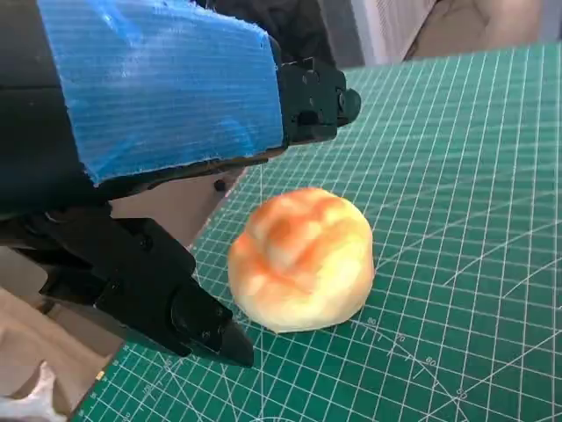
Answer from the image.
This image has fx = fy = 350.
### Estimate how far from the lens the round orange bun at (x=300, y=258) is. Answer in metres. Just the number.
0.159

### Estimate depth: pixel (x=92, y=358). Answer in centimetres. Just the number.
72.1

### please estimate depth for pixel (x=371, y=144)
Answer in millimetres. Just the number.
265

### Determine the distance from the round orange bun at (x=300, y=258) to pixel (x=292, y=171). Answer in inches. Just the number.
5.1

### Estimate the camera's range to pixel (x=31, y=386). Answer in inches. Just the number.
20.5

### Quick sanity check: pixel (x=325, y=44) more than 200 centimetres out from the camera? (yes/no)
no

